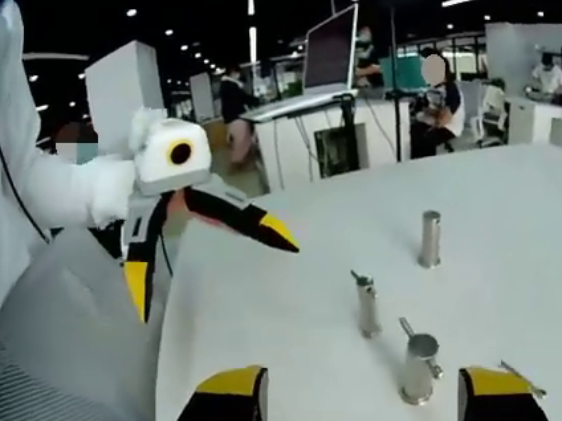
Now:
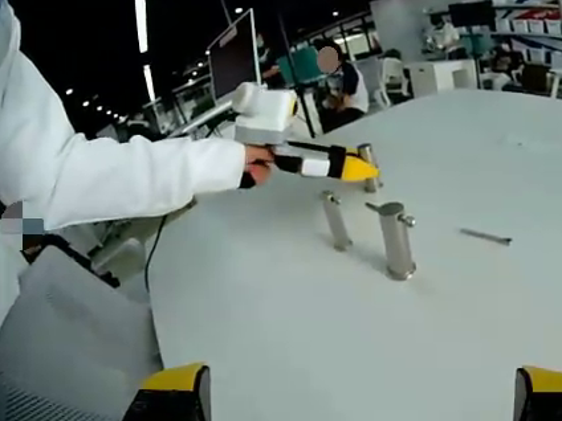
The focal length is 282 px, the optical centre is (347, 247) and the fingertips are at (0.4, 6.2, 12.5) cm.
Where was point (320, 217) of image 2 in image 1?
[354, 296]
